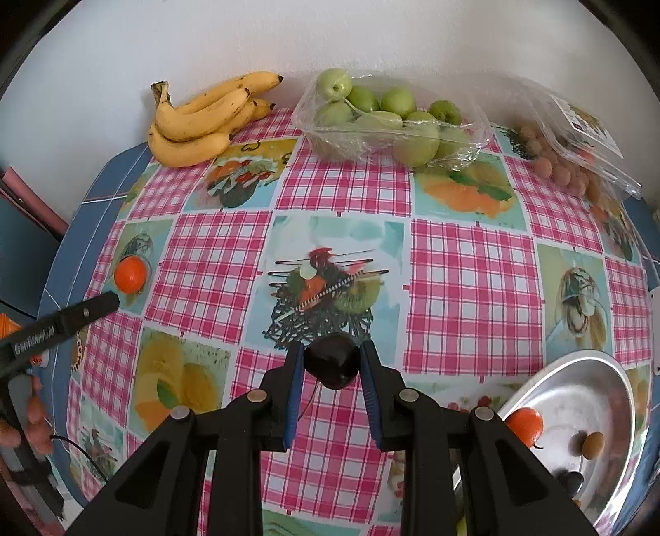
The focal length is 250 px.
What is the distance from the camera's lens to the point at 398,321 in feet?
0.581

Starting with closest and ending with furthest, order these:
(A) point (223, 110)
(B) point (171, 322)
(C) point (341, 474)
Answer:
(C) point (341, 474) < (B) point (171, 322) < (A) point (223, 110)

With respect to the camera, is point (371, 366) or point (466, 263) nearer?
point (371, 366)

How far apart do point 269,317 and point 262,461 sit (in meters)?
0.115

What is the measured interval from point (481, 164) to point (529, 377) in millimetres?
222

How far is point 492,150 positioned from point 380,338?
264mm

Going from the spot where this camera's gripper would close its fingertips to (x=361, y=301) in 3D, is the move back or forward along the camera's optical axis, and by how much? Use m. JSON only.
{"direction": "forward", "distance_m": 0.058}

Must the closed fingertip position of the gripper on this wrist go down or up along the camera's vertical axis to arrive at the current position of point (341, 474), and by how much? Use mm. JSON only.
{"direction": "down", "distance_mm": 99}

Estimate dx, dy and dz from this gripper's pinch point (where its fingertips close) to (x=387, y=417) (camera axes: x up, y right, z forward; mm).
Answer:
(-7, 18, -57)

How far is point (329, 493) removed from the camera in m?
0.136

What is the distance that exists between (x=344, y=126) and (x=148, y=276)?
25.2cm

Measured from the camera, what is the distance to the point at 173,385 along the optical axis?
0.182m

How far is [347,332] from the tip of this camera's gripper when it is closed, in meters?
0.053

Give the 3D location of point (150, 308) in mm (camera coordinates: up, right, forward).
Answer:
(-26, -184, 214)

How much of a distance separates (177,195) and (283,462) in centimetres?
31.4

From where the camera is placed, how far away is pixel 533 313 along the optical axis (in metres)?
0.159

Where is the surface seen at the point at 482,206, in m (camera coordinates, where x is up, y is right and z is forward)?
(0.072, 0.144, 0.198)

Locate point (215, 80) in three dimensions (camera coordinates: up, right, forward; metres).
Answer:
(0.303, -0.169, 0.257)

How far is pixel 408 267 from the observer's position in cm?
19.0

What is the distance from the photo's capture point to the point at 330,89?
0.213m

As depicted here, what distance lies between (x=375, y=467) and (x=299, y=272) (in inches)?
6.35

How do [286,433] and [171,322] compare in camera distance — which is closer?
[286,433]

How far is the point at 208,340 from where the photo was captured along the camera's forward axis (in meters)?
0.193

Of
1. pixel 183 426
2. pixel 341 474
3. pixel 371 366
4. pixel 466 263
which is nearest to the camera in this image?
pixel 183 426

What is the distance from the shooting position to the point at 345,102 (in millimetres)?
231

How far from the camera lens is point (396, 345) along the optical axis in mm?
171

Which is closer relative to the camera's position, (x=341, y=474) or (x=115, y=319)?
(x=341, y=474)
